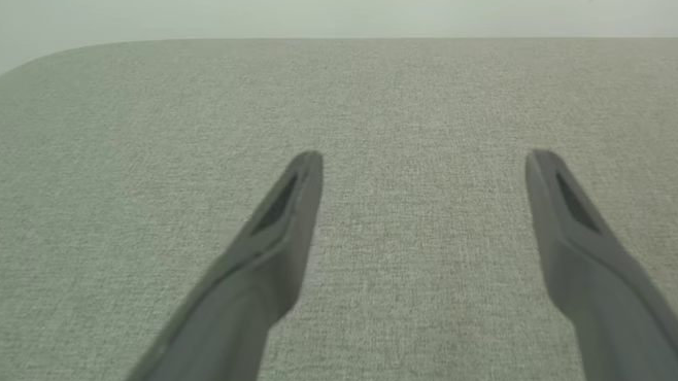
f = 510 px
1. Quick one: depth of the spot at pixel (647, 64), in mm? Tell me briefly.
Maybe 369 millimeters.
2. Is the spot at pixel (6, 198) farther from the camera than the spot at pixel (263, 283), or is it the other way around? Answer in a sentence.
The farther one is the spot at pixel (6, 198).
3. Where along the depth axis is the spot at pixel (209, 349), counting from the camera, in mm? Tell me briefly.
Roughly 70 millimeters from the viewpoint.
